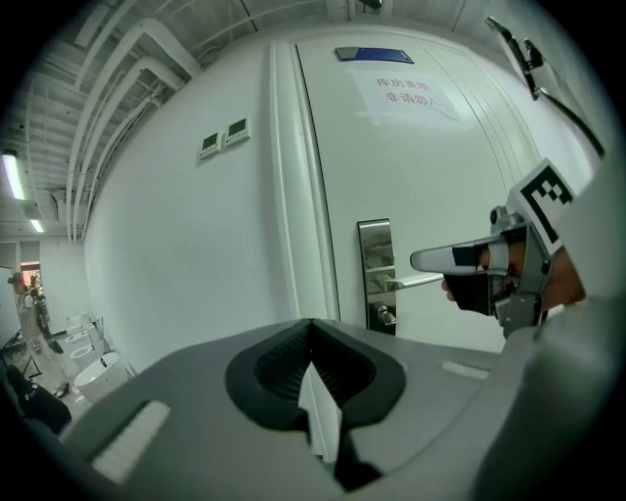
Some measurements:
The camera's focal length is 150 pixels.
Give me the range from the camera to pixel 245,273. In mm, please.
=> 335
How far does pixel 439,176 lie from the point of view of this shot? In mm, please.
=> 257
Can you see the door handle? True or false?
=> true
